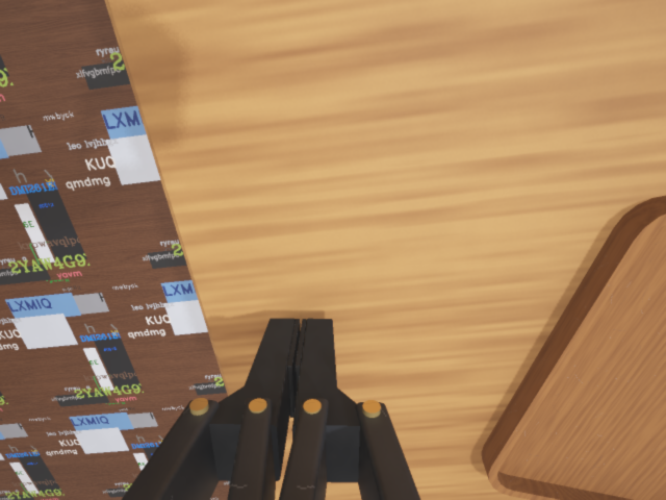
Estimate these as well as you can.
Question: Is point (637, 390) out past 8 cm from the camera? Answer yes or no.
Answer: yes

Question: For point (157, 331) and point (105, 121), which is farther from the camera?
Answer: point (157, 331)

Question: Is point (51, 380) nearer than 200 cm to the camera or not? Answer yes or no.
Answer: yes

Question: What's the range from the camera to point (478, 390), in cm?
Answer: 17.1 cm

Question: Would you say point (189, 345) sits under 68 cm away from the camera? Answer yes or no.
Answer: no

Question: What is the depth value of point (46, 355), in cm?
Answer: 108.1 cm

